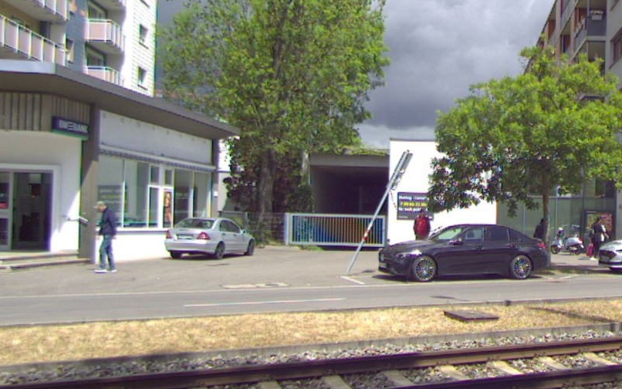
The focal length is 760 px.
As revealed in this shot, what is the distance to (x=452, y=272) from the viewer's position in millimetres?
18932

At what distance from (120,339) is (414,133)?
27.9 m

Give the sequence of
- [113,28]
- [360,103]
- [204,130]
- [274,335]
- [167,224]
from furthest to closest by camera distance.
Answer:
[360,103] > [113,28] > [204,130] > [167,224] > [274,335]

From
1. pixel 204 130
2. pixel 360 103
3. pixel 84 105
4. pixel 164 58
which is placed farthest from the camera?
pixel 360 103

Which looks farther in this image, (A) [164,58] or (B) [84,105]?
(A) [164,58]

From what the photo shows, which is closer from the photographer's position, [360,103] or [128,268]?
[128,268]

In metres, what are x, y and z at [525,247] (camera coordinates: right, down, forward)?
(5.84, 1.39, 20.07)

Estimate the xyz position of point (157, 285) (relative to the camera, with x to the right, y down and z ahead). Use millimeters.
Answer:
(-2995, 1789, 16324)

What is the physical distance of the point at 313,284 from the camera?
638 inches

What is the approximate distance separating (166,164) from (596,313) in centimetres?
2434

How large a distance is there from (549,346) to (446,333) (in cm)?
126

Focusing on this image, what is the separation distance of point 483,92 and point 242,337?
14.8 meters

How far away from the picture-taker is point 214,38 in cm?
3843

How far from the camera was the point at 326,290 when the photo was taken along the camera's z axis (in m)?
14.6

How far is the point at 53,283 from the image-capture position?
1656 cm

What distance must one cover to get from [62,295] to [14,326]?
16.8 feet

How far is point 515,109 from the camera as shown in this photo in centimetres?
2066

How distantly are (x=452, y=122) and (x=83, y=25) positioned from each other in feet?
112

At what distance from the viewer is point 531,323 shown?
9.58 meters

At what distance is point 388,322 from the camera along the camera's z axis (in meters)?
9.52

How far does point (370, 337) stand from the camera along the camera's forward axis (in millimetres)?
8762

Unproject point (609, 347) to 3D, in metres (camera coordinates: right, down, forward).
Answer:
(3.58, 1.78, 8.66)

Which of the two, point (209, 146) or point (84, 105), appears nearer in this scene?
point (84, 105)
